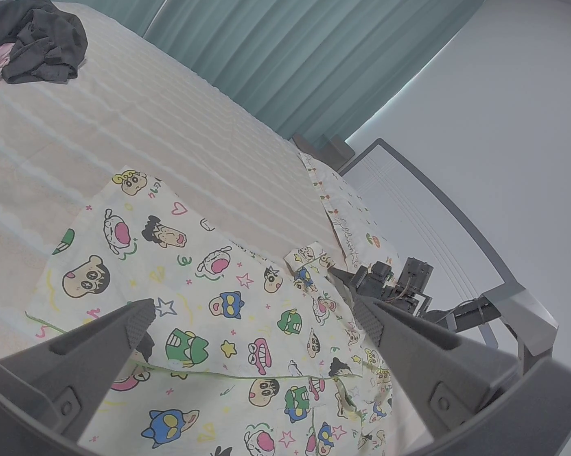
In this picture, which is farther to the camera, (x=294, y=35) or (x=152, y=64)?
(x=294, y=35)

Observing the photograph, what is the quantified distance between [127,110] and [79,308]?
0.409m

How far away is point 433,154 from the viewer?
1035mm

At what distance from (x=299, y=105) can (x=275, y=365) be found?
1564mm

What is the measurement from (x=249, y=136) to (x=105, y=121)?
58.7cm

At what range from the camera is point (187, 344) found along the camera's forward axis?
200 millimetres

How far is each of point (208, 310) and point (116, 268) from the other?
12.0 centimetres

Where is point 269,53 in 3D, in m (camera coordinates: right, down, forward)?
(-0.067, -1.110, 1.073)

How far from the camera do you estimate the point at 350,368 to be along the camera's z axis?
367 millimetres

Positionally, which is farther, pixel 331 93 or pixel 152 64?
pixel 331 93

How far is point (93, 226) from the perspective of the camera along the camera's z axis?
7.02 inches

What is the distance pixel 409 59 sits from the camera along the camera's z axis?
121.5cm

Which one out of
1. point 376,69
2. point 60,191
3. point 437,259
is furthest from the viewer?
point 376,69

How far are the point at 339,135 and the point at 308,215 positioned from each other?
4.033 feet

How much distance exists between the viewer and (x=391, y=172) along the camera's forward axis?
1182 mm

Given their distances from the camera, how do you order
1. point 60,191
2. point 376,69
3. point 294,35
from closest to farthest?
point 60,191, point 294,35, point 376,69

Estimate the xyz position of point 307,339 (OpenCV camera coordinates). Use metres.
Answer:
(0.040, 0.188, 0.341)

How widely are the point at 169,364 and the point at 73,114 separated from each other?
40.9cm

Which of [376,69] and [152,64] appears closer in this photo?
[152,64]

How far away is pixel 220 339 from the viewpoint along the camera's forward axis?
0.768ft

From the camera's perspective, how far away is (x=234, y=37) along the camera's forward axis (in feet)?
3.105

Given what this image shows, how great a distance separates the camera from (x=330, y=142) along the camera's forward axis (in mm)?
1619

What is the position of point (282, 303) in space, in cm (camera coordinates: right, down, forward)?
(-0.3, 12.5, 34.6)
